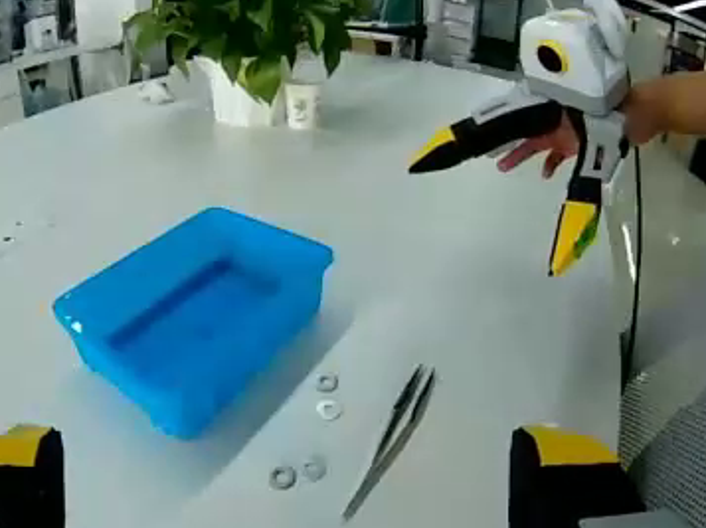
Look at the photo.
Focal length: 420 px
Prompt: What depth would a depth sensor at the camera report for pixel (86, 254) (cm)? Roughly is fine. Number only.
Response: 34

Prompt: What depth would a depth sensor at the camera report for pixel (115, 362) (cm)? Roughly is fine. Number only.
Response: 19

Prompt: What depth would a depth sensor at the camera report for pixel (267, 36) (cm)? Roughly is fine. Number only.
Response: 55

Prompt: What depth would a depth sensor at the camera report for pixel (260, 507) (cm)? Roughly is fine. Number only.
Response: 19

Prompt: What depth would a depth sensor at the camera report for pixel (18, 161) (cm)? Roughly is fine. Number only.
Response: 52

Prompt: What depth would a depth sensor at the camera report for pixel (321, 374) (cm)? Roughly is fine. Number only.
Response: 27

